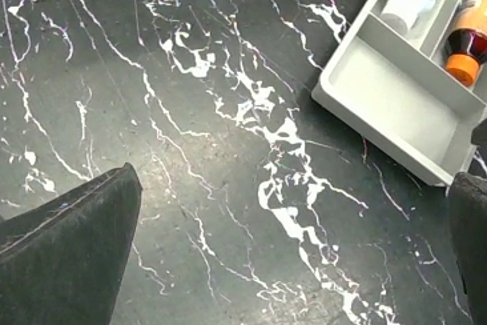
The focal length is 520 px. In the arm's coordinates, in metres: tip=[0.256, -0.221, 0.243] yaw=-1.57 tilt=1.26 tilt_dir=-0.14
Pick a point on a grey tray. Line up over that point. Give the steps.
Grey tray: at (383, 83)
Where the gripper would land: (158, 257)
Error right in the image ≈ 0.178 m
Error up in the image ≈ 0.156 m
Image right, in the arm's axes = (cos(yaw), sin(yaw)) = (cos(-1.57), sin(-1.57)) = (0.001, -1.000)
Image up, in the arm's axes = (-sin(yaw), cos(yaw)) = (1.000, 0.001)
Move = error right · image right + error up · image up = 0.178 · (0.001, -1.000) + 0.156 · (1.000, 0.001) = (0.156, -0.178) m
Target = tip + move = (0.256, -0.221) + (0.156, -0.178) = (0.412, -0.399) m
Length of the move = √(0.156² + (-0.178)²) = 0.237 m
Lined up before the move (within 0.02 m)? 0.237 ≥ 0.02, so no
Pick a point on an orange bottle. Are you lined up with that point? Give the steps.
Orange bottle: at (482, 13)
Where the gripper would land: (158, 257)
Error right in the image ≈ 0.259 m
Error up in the image ≈ 0.221 m
Image right, in the arm's axes = (cos(yaw), sin(yaw)) = (cos(-1.57), sin(-1.57)) = (0.001, -1.000)
Image up, in the arm's axes = (-sin(yaw), cos(yaw)) = (1.000, 0.001)
Move = error right · image right + error up · image up = 0.259 · (0.001, -1.000) + 0.221 · (1.000, 0.001) = (0.221, -0.259) m
Target = tip + move = (0.256, -0.221) + (0.221, -0.259) = (0.477, -0.480) m
Length of the move = √(0.221² + (-0.259)²) = 0.340 m
Lined up (within 0.02 m)? 0.340 ≥ 0.02, so no
